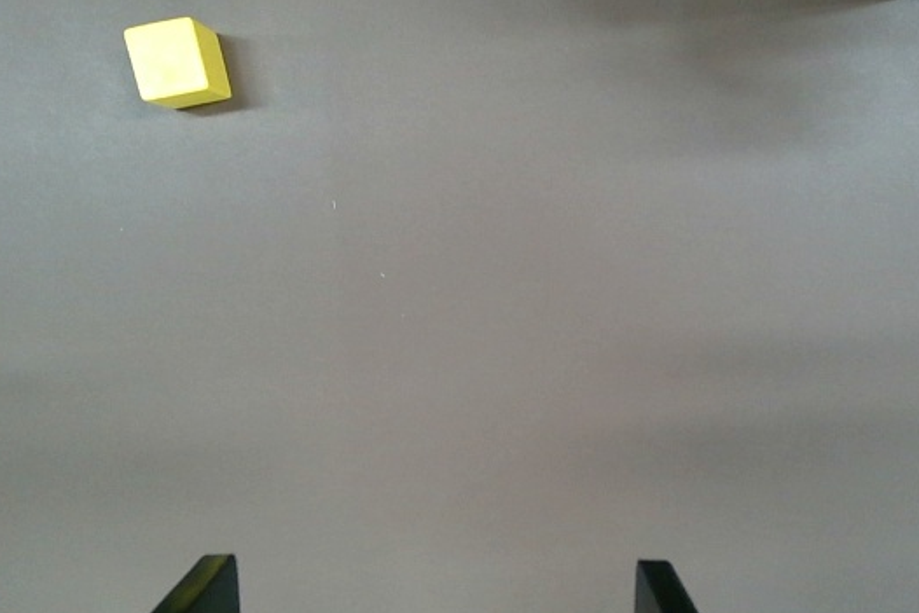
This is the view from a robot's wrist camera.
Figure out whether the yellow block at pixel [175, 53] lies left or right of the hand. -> Left.
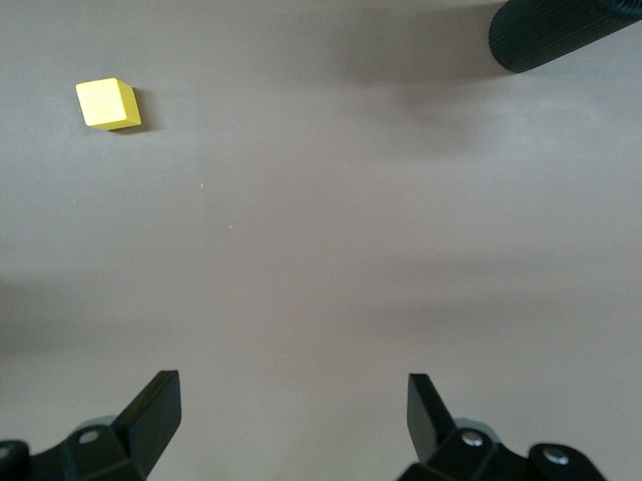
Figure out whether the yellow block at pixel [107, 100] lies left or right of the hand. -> Left.
